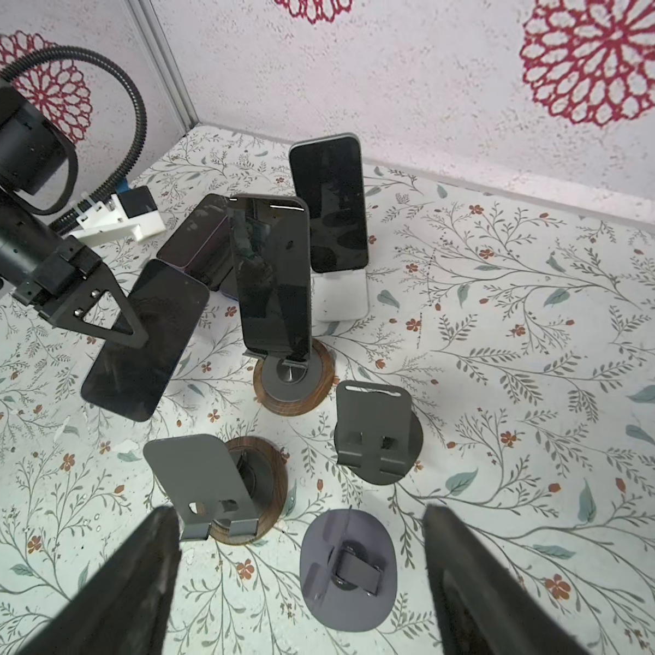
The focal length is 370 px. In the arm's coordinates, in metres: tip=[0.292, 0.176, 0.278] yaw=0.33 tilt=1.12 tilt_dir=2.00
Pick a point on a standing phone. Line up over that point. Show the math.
Standing phone: pixel (272, 277)
Where the gripper would land: (366, 581)
Error right in the picture ~ -0.050 m
Error up in the picture ~ 0.202 m
Picture right, in the arm's axes = (cos(yaw), sin(yaw)) = (cos(0.33), sin(0.33)) = (0.946, 0.324)
Picture up, in the arm's axes = (-sin(yaw), cos(yaw)) = (-0.324, 0.946)
Move = error right * picture right + error up * picture up = -0.050 * (0.946, 0.324) + 0.202 * (-0.324, 0.946) = (-0.113, 0.175) m
New position = tip + move = (0.292, 0.176) + (-0.113, 0.175) = (0.179, 0.351) m
Length of the move = sqrt((-0.113)**2 + 0.175**2) = 0.208 m
Lined up to begin with (within 0.02 m)? 0.208 >= 0.02, so no
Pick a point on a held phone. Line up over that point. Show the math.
Held phone: pixel (146, 369)
Where the gripper would land: (366, 581)
Error right in the picture ~ -0.196 m
Error up in the picture ~ 0.166 m
Picture right, in the arm's axes = (cos(yaw), sin(yaw)) = (cos(0.33), sin(0.33)) = (0.946, 0.324)
Picture up, in the arm's axes = (-sin(yaw), cos(yaw)) = (-0.324, 0.946)
Move = error right * picture right + error up * picture up = -0.196 * (0.946, 0.324) + 0.166 * (-0.324, 0.946) = (-0.239, 0.094) m
New position = tip + move = (0.292, 0.176) + (-0.239, 0.094) = (0.053, 0.270) m
Length of the move = sqrt((-0.239)**2 + 0.094**2) = 0.257 m
Lined up to begin with (within 0.02 m)? 0.257 >= 0.02, so no
